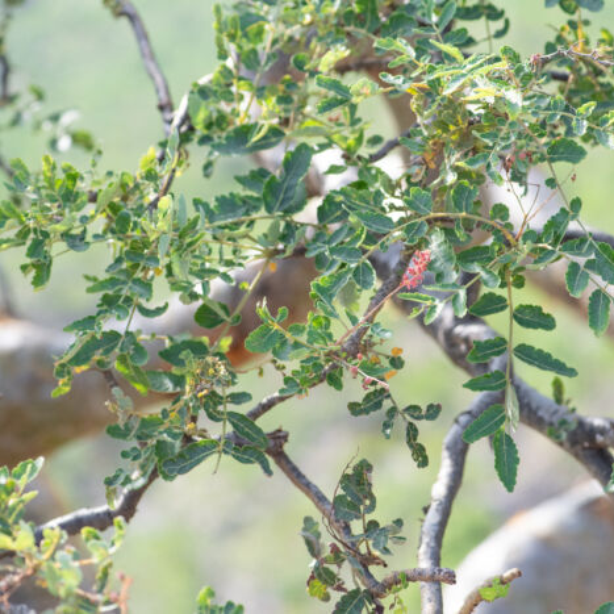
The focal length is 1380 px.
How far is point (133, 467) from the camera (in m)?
0.728
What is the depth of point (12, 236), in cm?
72.0
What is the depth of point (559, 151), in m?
0.669
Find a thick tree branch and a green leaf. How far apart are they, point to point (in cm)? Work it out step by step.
Thick tree branch: at (547, 424), depth ≈ 87.0 cm
Green leaf: at (288, 183), depth ≈ 75.1 cm
Offset across the image ≈ 21.2 cm
Depth offset = 87.0 - 75.1 = 11.9 cm
Distance = sqrt(offset across the image^2 + depth offset^2) = sqrt(21.2^2 + 11.9^2) = 24.3 cm
